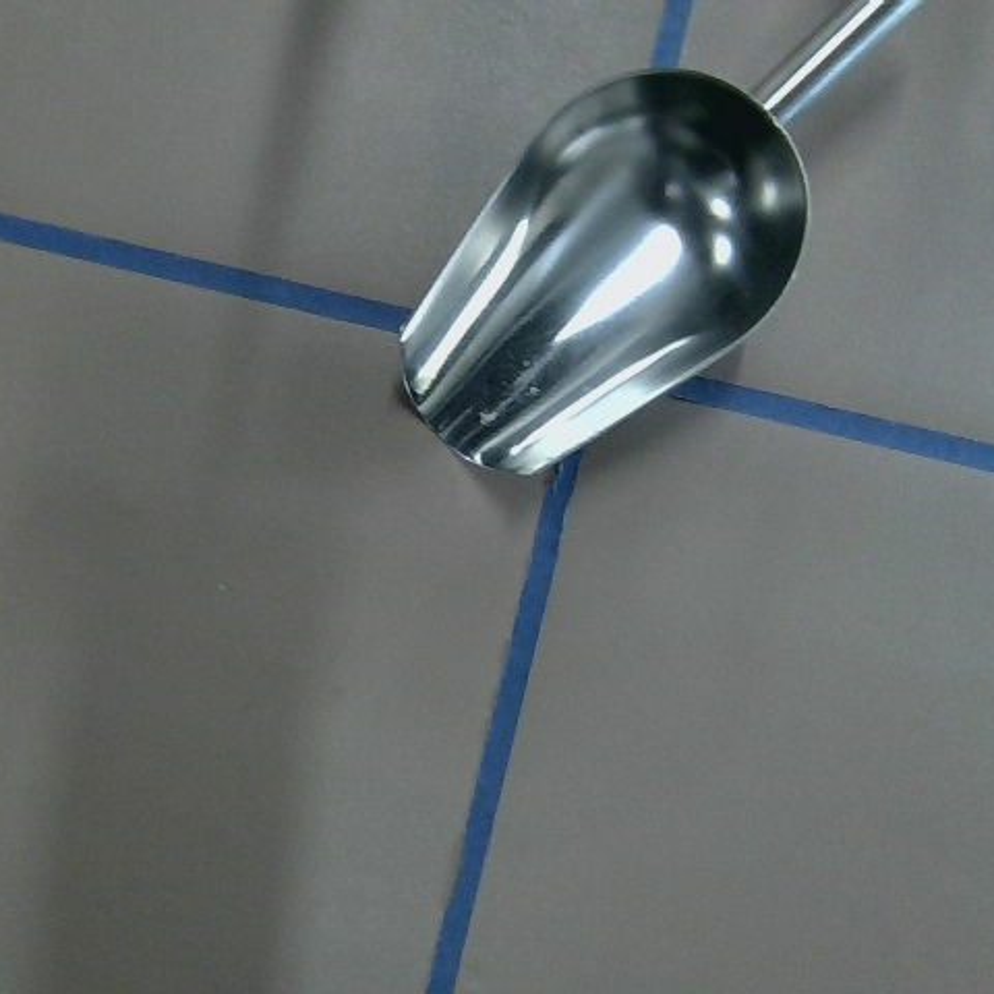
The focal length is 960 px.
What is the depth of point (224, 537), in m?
0.353
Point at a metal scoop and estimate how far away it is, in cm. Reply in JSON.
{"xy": [636, 243], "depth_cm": 33.1}
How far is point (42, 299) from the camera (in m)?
0.354
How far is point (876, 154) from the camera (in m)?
0.355
